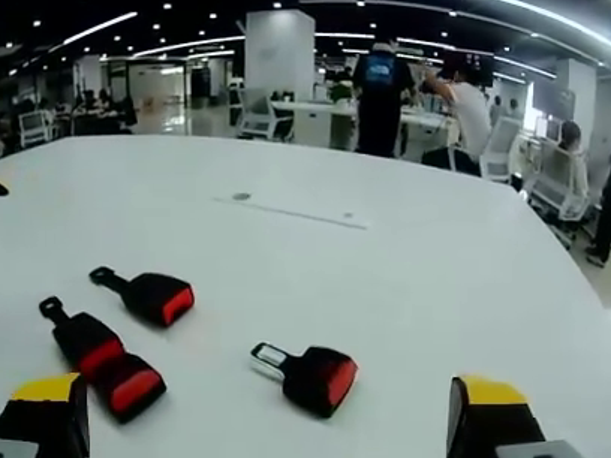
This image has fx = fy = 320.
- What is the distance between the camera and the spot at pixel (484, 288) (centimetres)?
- 41.3 cm
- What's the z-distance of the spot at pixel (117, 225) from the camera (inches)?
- 19.7 in
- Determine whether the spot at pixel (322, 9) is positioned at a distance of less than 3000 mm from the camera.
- No
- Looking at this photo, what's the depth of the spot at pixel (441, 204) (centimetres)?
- 73.0 cm
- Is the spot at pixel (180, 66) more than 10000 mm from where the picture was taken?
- No
